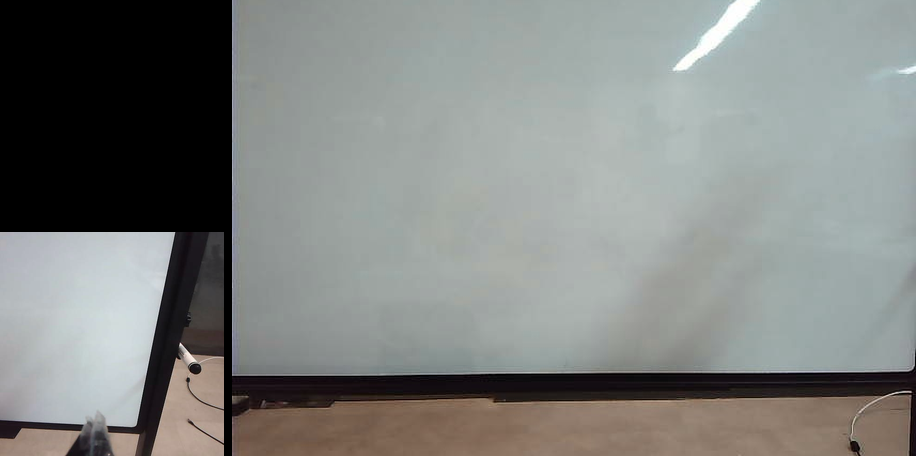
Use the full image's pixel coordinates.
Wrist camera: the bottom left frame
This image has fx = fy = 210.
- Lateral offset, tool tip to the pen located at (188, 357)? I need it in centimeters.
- Maybe 10.8 centimeters right.
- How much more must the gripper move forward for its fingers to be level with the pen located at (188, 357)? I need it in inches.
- 7.1 inches more.
